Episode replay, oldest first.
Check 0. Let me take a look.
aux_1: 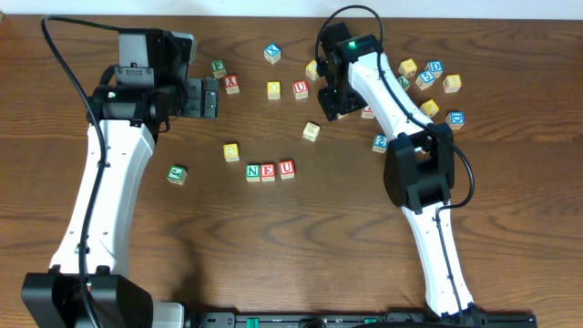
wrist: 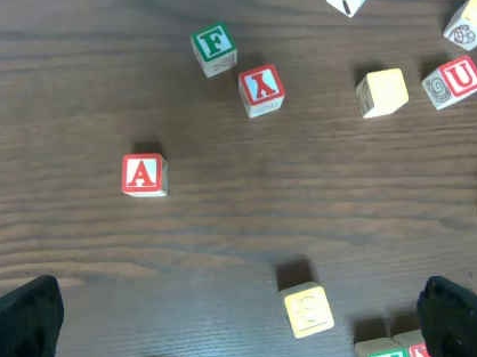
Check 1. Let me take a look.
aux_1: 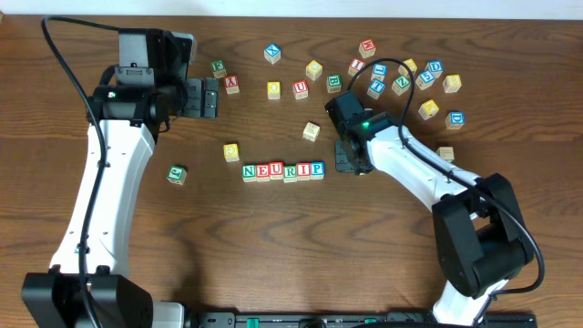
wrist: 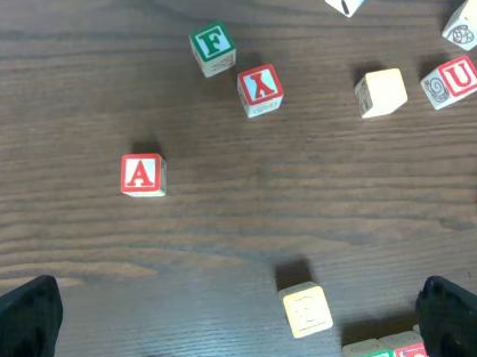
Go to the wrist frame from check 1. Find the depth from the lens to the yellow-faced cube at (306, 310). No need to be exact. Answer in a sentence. The yellow-faced cube at (306, 310) sits about 11 inches away.
